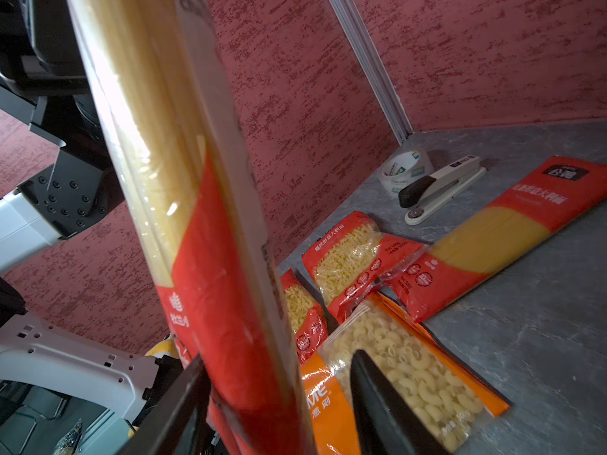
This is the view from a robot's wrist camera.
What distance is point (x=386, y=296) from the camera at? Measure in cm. 42.6 cm
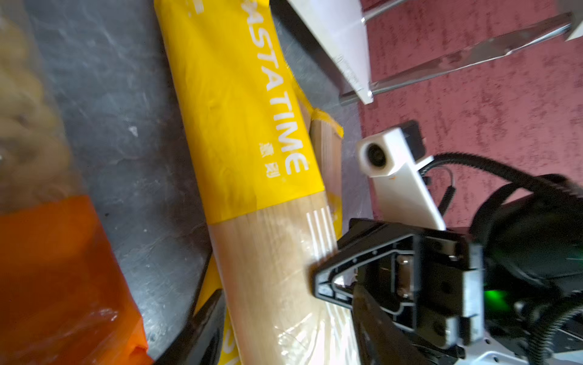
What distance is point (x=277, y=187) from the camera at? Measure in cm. 13.0 cm
